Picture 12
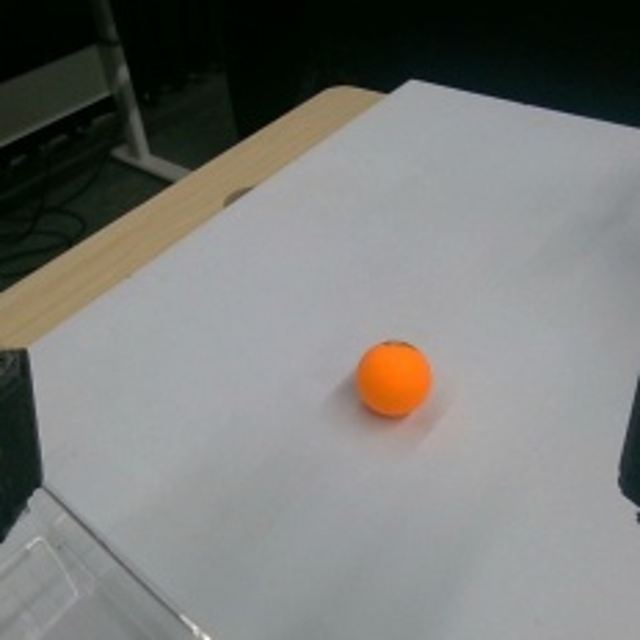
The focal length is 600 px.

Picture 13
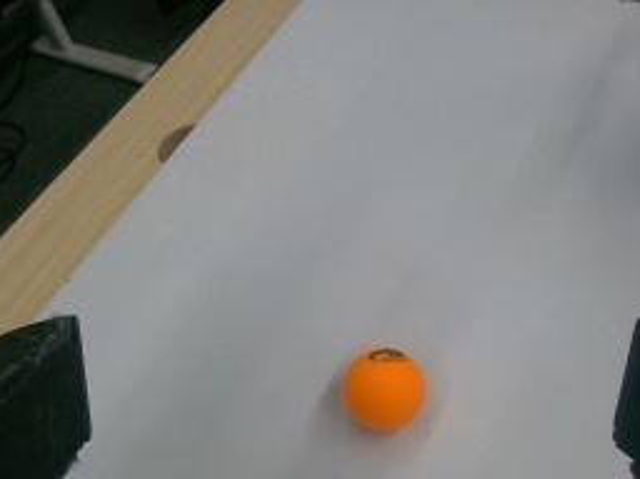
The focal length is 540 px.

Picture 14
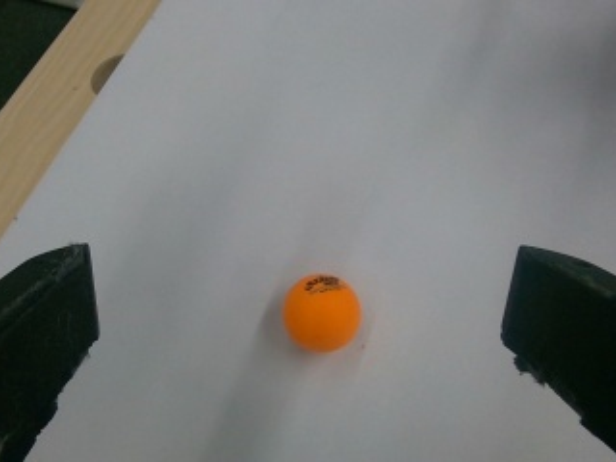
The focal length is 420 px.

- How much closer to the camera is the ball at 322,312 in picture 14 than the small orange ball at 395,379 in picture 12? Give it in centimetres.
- 10.4 centimeters
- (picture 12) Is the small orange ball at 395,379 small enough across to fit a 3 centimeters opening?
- nope
